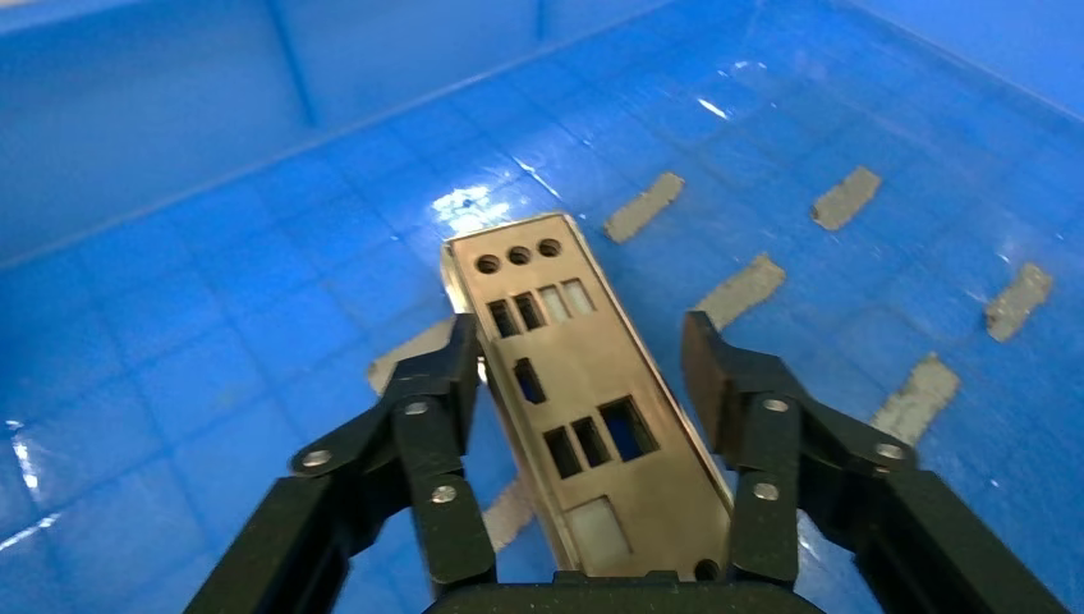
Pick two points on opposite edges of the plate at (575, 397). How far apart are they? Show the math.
True span ≈ 4.6 cm
Edges: (508, 437), (659, 371)
Span in pixels = √((659 − 508)² + (437 − 371)²) = 165 px
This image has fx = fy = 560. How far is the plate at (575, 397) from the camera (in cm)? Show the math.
Distance from the camera = focal length × true span ÷ span in pixels = 560 × 4.6 ÷ 165 = 15.6 cm
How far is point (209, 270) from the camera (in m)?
0.183
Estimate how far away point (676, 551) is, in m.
0.130
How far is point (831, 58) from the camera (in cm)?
27.5
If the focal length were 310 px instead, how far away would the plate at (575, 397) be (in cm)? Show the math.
Distance from the camera = focal length × true span ÷ span in pixels = 310 × 4.6 ÷ 165 = 8.6 cm
